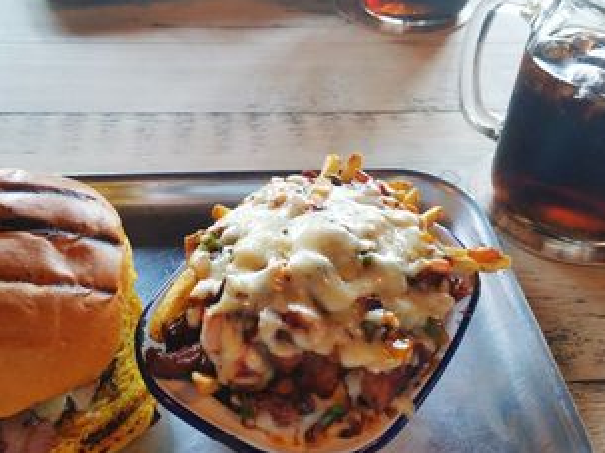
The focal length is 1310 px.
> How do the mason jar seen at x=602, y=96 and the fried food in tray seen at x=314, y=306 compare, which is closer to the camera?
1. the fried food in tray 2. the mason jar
1. the fried food in tray
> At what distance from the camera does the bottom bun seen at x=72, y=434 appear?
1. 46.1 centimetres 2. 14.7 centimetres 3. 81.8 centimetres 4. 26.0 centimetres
1. 46.1 centimetres
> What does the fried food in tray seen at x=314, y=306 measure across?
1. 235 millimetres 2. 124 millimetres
2. 124 millimetres
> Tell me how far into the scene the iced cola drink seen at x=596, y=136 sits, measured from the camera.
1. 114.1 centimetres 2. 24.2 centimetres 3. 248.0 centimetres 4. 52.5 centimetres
4. 52.5 centimetres
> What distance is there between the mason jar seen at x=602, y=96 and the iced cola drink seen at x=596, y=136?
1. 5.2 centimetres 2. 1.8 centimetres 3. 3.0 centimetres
2. 1.8 centimetres
